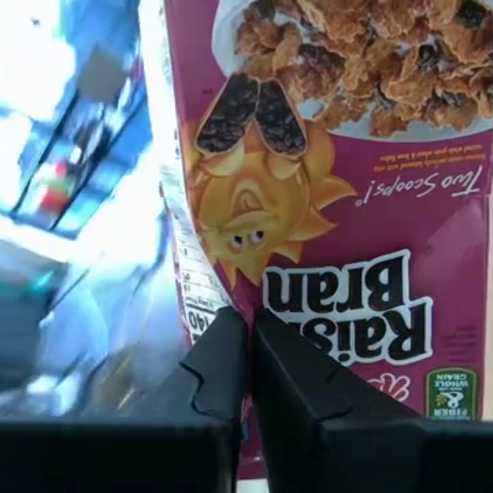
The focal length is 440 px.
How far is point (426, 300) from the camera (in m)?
0.113
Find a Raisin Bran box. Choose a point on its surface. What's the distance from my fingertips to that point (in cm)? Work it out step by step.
Where the fingertips would meet: at (242, 328), depth ~ 11.0 cm
Raisin Bran box: at (329, 95), depth ~ 10.0 cm
Ahead = object depth - fingertip depth = 10.0 - 11.0 = -1.0 cm
Right of the fingertips ~ 1.9 cm
Down from the fingertips ~ -5.4 cm
Straight-line distance = sqrt(ahead**2 + right**2 + down**2) = sqrt((-1.0)**2 + 1.9**2 + (-5.4)**2) = 5.8 cm
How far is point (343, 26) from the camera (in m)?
0.097
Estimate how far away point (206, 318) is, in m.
0.112
